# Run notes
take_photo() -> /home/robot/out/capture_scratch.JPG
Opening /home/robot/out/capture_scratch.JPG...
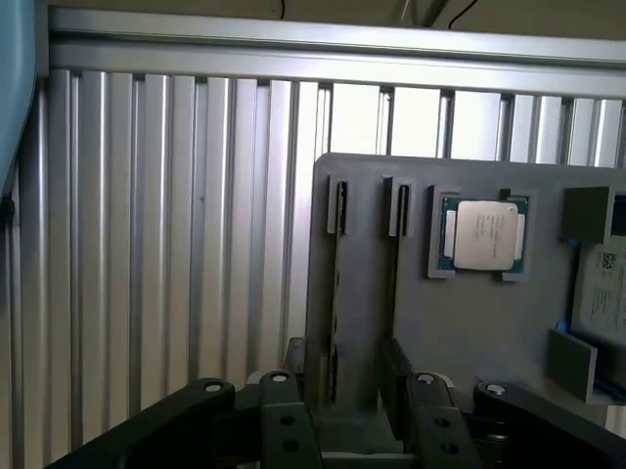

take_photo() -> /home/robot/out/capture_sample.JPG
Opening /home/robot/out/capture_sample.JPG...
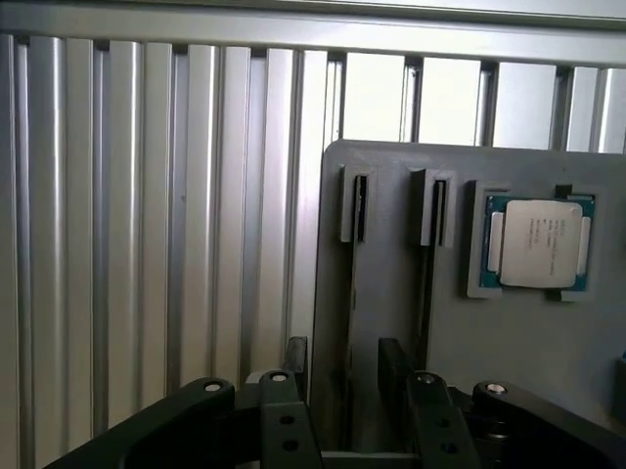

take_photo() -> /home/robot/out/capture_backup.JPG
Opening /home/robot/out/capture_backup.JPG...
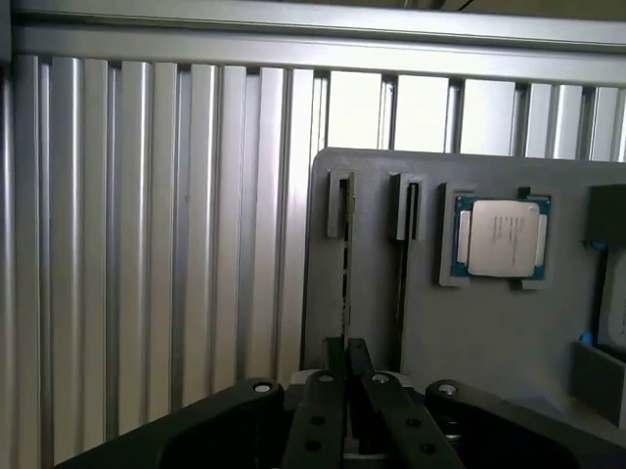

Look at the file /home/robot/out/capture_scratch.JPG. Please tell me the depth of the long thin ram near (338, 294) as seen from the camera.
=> I'd say 25.0 cm.
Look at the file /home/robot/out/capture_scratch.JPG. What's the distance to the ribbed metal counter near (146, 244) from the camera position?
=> Somewhere near 25.4 cm.
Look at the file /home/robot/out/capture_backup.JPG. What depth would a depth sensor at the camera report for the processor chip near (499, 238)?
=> It's about 20.9 cm away.
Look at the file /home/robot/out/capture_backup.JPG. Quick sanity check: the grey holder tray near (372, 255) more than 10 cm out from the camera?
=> yes
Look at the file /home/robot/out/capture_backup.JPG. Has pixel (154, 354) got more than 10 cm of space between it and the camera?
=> yes
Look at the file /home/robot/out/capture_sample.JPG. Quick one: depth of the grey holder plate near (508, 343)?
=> 20.1 cm, roughly.
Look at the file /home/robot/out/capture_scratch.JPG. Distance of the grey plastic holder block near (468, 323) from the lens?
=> Its depth is about 25.2 cm.
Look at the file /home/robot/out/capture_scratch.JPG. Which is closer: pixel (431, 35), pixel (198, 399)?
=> Looks like pixel (198, 399).
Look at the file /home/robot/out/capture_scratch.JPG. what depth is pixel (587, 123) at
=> It's about 25.1 cm away.
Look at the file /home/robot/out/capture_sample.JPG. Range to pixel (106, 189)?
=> 20.3 cm.
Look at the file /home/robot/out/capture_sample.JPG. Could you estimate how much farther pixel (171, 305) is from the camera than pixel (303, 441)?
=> 13.1 cm farther.
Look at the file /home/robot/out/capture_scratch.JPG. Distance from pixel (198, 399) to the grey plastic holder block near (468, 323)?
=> It's about 20.6 cm.
